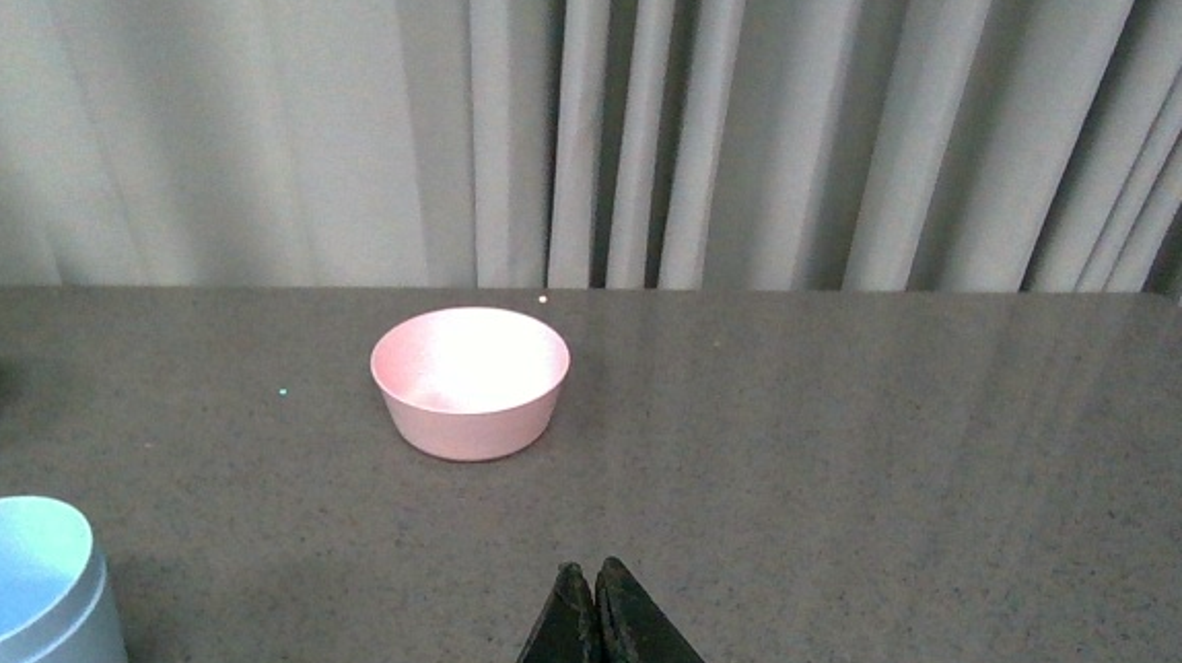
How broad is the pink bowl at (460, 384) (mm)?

111 millimetres.

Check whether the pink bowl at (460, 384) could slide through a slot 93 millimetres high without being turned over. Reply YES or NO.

YES.

